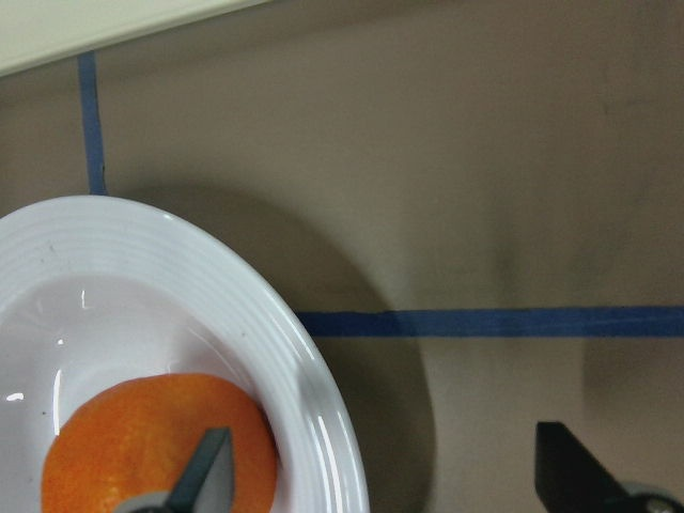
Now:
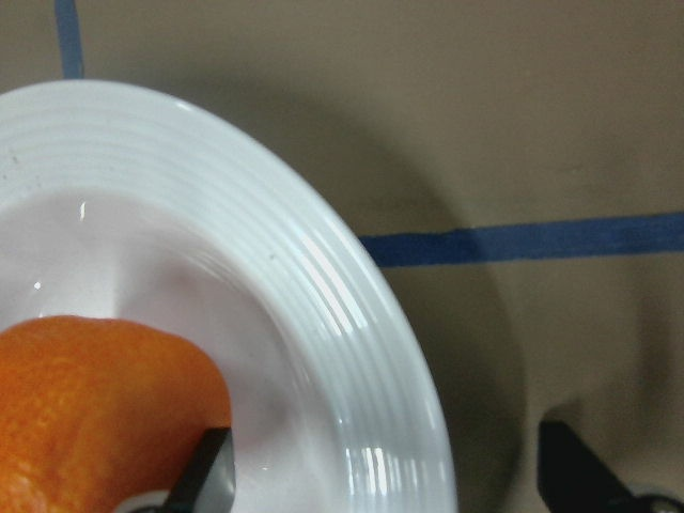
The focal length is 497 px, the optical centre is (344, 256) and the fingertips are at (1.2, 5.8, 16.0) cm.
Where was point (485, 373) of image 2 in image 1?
[406, 416]
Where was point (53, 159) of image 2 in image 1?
[81, 250]
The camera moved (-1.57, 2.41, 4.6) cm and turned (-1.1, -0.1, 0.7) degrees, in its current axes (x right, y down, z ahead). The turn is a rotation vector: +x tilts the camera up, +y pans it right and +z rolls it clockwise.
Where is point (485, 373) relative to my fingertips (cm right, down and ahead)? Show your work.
Match in image 1: (406, 416)
Lens distortion: small
Without the rotation = (406, 416) rotated by (1.1, 0.1, -0.7) degrees = (408, 405)
Disparity in x = 408 - 485 = -77 px
Pixels from centre = 408 - 344 = 64 px
Depth = (focal length * move right - pixels from centre * move ahead) / disparity = (497 * (-1.57) - 64 * 4.6) / (-77) = (-780.29 - 294.4) / (-77) = -1074.69 / (-77) = 14.0 cm
Right of the camera = (x - centre x) * depth / focal length = (485 - 344) * 14.0 / 497 = 4.0 cm
Down from the camera = (y - centre y) * depth / focal length = (373 - 256) * 14.0 / 497 = 3.3 cm
Offset = (right, down, depth) - fingertips = (4.0, 3.3, 14.0) - (1.2, 5.8, 16.0) = (2.8, -2.5, -2.0) cm
Between the fingers? no
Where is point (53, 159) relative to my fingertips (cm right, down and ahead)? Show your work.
Match in image 1: (81, 250)
Lens distortion: small
Without the rotation = (81, 250) rotated by (1.1, 0.1, -0.7) degrees = (82, 244)
Disparity in y = 244 - 159 = 85 px
Pixels from centre = 244 - 256 = -12 px
Depth = (focal length * move down - pixels from centre * move ahead) / disparity = (497 * 2.41 - (-12) * 4.6) / 85 = (1197.77 - (-55.2)) / 85 = 1252.97 / 85 = 14.7 cm
Right of the camera = (x - centre x) * depth / focal length = (53 - 344) * 14.7 / 497 = -8.6 cm
Down from the camera = (y - centre y) * depth / focal length = (159 - 256) * 14.7 / 497 = -2.9 cm
Offset = (right, down, depth) - fingertips = (-8.6, -2.9, 14.7) - (1.2, 5.8, 16.0) = (-9.8, -8.7, -1.3) cm
Between the fingers? no
